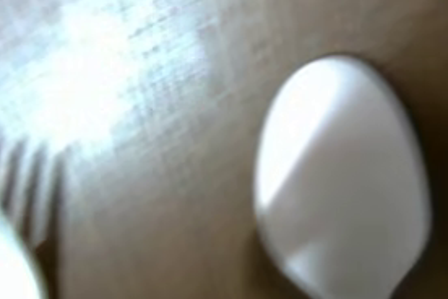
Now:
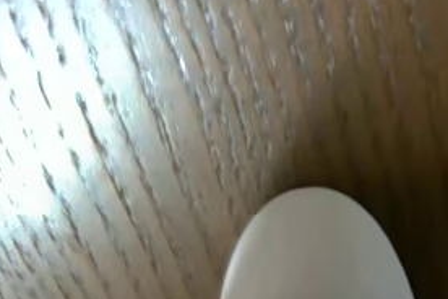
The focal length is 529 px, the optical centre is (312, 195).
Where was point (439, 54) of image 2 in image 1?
out of view
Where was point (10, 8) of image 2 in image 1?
out of view
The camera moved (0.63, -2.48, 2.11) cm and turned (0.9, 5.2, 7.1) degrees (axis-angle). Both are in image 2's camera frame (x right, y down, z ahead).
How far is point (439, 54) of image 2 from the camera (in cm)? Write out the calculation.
Match in image 1: out of view, so can't triangulate
Depth by eye: about 7.1 cm
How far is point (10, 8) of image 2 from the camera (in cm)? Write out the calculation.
Match in image 1: out of view, so can't triangulate
Depth by eye: about 6.8 cm
